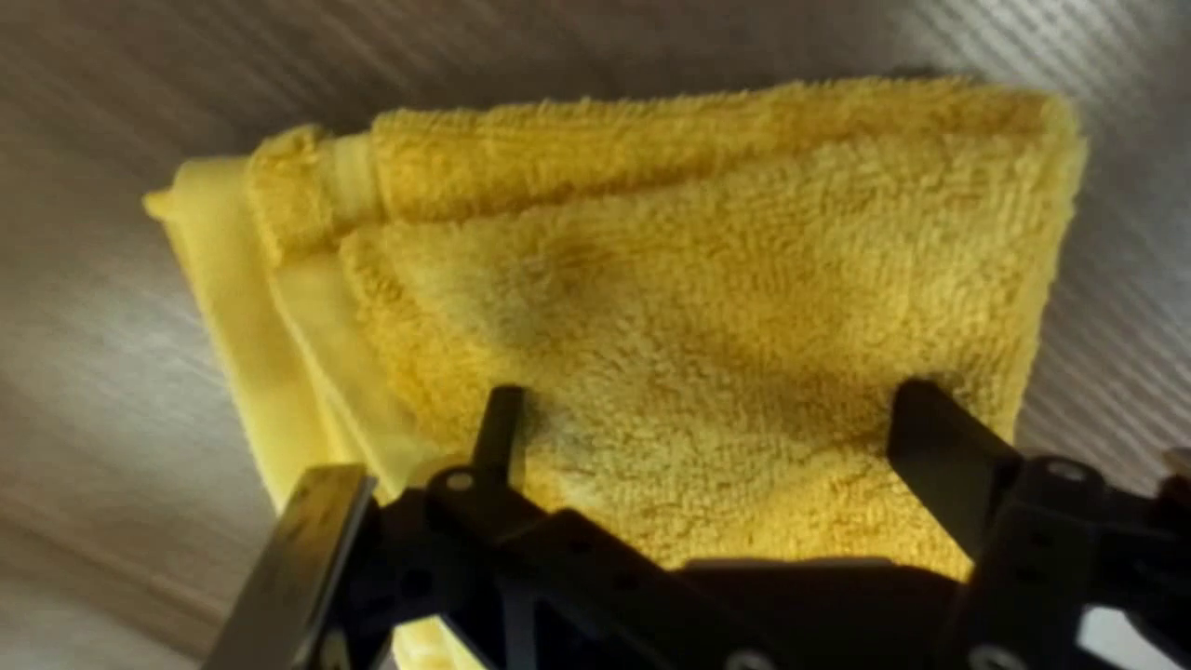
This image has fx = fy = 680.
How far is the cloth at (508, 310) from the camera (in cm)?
14.7
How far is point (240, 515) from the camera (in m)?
0.199
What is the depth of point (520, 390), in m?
0.153
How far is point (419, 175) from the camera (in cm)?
14.0
